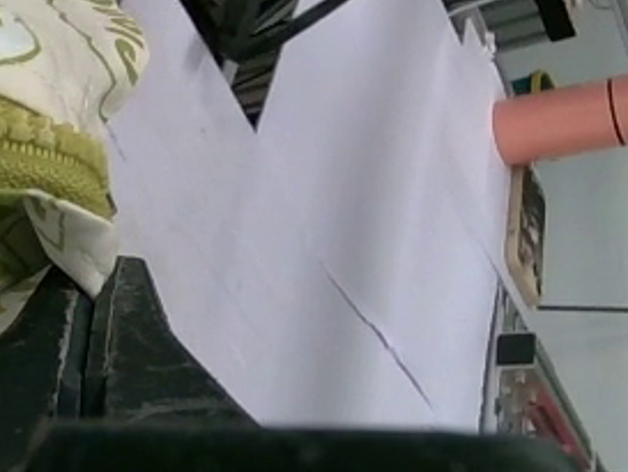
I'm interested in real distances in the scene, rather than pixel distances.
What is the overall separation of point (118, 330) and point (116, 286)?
0.019 m

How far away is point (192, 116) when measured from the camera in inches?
16.59

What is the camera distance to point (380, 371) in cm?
58.7

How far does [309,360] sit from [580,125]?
46.5 cm

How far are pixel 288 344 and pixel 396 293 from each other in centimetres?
16.6

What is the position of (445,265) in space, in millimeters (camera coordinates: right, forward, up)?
(98, 730, -22)

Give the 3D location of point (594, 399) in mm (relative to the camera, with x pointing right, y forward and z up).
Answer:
(660, 2365, -388)

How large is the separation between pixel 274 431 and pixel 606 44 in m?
2.508

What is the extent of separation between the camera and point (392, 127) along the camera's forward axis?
2.191ft

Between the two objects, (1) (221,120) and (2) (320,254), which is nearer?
(1) (221,120)

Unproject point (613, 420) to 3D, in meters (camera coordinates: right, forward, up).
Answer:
(0.691, 2.334, -0.430)

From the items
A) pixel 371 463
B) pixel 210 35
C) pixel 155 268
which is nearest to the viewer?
pixel 371 463

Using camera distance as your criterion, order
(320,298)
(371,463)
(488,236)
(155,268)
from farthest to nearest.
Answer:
(488,236) > (320,298) > (155,268) > (371,463)

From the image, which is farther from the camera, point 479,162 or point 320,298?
point 479,162

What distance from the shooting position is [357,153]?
0.606 m

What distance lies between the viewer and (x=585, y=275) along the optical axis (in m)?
2.498

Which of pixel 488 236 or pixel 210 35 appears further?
pixel 488 236

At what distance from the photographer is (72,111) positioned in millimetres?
131

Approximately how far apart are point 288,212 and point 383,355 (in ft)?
0.458

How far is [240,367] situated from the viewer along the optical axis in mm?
433

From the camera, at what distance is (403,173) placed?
67.9cm

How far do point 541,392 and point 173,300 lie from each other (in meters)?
0.565

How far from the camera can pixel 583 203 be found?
2601 mm
